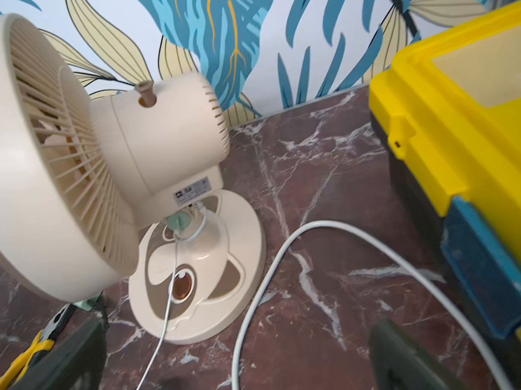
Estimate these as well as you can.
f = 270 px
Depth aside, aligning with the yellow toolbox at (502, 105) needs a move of 16.6 cm to the right and 4.8 cm up.
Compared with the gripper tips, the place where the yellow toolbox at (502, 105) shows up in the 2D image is higher.
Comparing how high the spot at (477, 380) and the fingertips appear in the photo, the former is lower.
